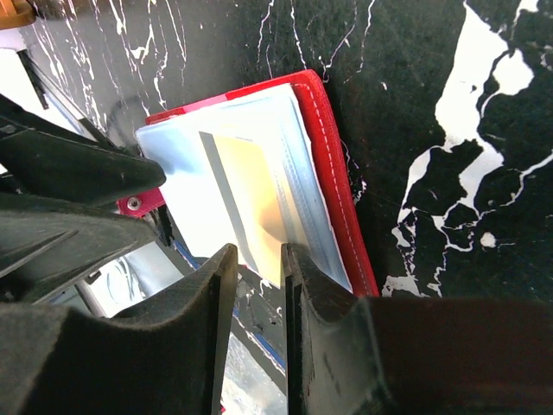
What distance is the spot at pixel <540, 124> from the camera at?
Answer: Maybe 7.1 centimeters.
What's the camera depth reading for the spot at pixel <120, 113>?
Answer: 28.7 centimeters from the camera.
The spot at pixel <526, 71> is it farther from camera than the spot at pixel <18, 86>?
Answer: no
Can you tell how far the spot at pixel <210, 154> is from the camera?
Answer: It's 16.0 centimeters away.
